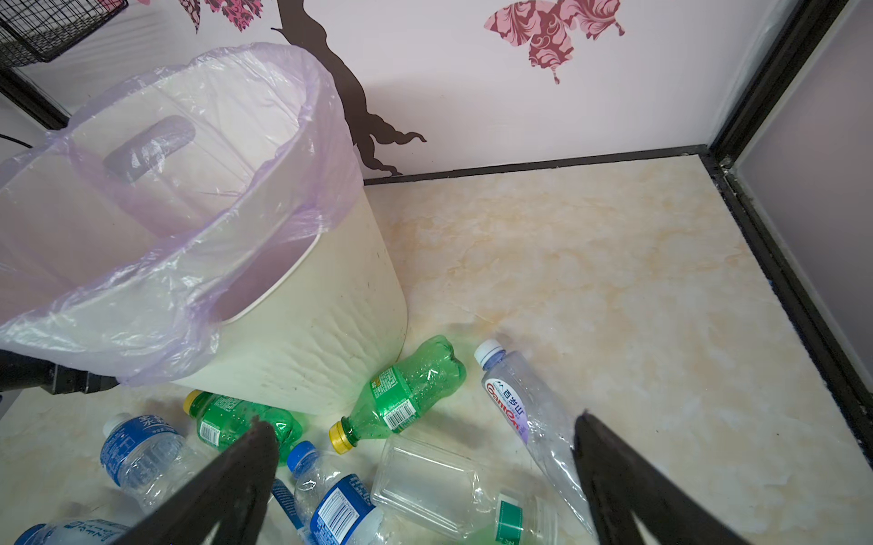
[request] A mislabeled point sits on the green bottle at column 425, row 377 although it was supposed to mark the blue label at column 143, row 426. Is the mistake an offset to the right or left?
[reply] Right
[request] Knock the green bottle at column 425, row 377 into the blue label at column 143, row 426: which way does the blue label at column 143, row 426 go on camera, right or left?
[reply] Left
